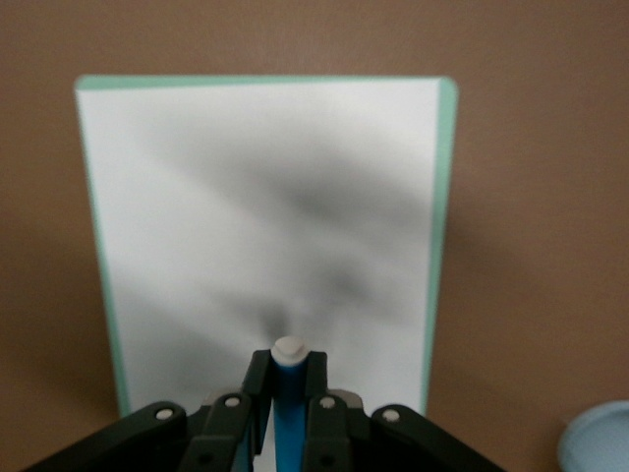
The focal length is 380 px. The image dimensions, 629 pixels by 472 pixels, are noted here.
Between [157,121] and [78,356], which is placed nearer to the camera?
[157,121]

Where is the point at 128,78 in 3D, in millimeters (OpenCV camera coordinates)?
(-107, -90, 213)

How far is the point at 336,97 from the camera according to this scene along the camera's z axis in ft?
0.687

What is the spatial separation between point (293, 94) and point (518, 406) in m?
0.247

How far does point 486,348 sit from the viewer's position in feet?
0.798

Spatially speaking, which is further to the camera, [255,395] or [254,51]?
[254,51]

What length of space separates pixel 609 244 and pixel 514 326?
73mm

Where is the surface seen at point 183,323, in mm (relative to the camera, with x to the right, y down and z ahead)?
(-88, 56, 249)

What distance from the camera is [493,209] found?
0.725 feet

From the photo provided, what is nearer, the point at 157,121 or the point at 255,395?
the point at 255,395

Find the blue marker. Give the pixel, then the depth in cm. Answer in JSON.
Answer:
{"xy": [288, 404], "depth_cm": 15.1}

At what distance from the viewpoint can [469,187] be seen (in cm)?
21.8

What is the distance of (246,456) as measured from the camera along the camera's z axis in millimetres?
107

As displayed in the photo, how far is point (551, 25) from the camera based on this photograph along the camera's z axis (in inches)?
7.69

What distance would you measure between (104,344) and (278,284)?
13.0cm

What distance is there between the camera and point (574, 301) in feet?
0.761

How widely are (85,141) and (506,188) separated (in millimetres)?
248

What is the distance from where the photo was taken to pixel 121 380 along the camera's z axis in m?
0.263
